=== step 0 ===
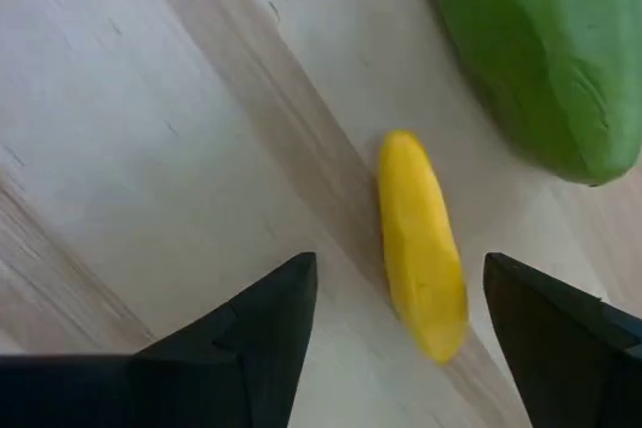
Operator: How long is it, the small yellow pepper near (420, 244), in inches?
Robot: Approx. 2.6 in.
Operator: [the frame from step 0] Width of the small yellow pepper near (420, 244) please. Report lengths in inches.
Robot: Approx. 0.7 in.
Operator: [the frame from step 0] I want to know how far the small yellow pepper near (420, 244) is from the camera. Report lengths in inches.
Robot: Approx. 3.9 in.
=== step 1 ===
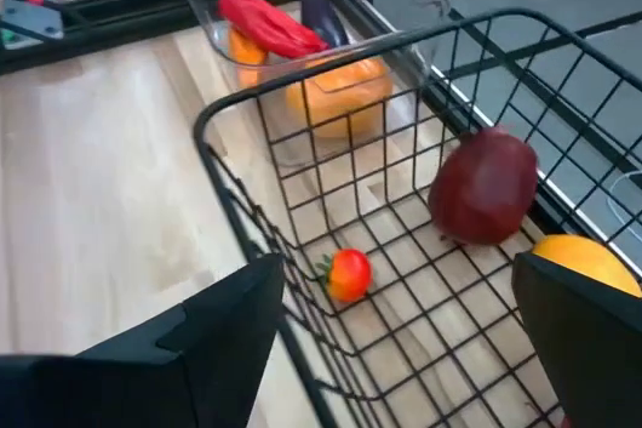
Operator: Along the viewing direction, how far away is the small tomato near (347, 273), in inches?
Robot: Approx. 9.6 in.
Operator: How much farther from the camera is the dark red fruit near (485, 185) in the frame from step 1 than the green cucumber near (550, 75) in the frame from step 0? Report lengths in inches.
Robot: 6.5 in.
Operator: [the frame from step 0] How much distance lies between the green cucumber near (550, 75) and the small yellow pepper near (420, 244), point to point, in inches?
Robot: Approx. 1.9 in.
